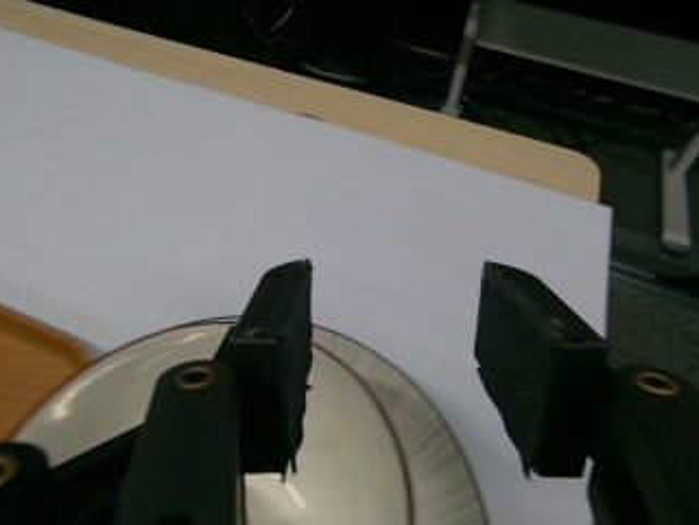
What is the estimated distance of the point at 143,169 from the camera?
32.6 centimetres

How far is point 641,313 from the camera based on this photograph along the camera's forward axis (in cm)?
118.8

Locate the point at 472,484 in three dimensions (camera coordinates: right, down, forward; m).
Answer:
(0.047, 0.084, 0.180)

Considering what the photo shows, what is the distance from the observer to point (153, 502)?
4.8 centimetres

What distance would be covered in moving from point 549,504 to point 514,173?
0.264m

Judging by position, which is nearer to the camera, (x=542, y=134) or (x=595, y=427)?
(x=595, y=427)

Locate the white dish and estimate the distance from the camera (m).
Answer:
(378, 438), 0.144 m

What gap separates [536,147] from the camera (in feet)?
1.382

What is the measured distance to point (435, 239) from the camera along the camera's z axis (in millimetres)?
300

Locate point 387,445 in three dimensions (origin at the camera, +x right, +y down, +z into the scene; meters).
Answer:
(0.011, 0.055, 0.142)

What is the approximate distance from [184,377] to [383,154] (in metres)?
0.309

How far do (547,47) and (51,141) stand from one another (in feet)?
4.886

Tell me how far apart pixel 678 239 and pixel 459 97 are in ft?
2.610

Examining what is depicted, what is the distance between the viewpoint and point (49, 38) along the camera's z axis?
1.578 feet

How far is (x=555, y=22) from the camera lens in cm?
139.3

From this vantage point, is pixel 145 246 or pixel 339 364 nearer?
pixel 339 364

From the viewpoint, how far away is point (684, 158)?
149.3 cm

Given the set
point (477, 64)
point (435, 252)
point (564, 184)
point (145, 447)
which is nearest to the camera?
point (145, 447)
